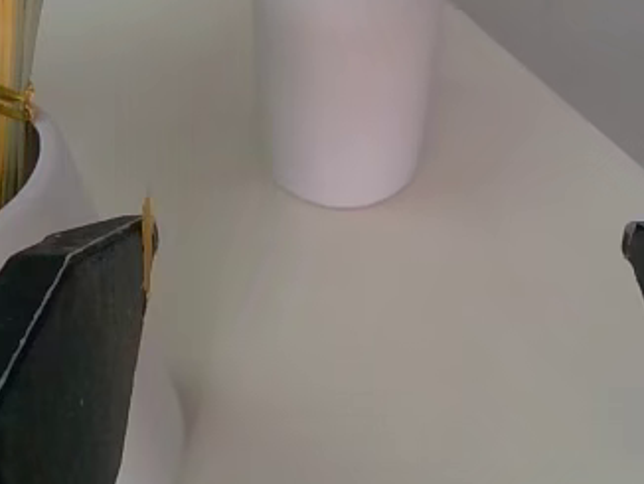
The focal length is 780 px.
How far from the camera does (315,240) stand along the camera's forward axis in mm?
334

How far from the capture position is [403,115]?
0.317m

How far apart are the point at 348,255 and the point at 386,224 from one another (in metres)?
0.025

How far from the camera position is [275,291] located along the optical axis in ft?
1.035

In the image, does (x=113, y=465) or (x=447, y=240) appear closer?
(x=113, y=465)

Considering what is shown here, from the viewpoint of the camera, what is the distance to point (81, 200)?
174 mm

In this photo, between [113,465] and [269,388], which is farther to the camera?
[269,388]

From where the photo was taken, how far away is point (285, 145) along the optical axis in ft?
1.086

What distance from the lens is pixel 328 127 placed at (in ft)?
1.025

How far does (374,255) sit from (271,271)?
1.73 inches

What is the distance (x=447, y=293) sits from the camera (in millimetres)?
320

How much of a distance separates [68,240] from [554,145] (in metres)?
0.327

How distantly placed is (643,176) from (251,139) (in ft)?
0.616

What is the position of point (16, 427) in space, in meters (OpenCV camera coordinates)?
(-0.025, 0.015, 0.064)

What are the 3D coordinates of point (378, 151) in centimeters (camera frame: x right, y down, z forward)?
(2.4, -3.8, 32.4)

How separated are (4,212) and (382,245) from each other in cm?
20.1

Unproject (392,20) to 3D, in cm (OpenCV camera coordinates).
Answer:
(2.6, -8.1, 27.8)

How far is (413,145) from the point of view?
0.341m

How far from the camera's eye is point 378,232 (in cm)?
33.9

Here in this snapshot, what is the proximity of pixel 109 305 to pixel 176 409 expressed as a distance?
19.1 cm
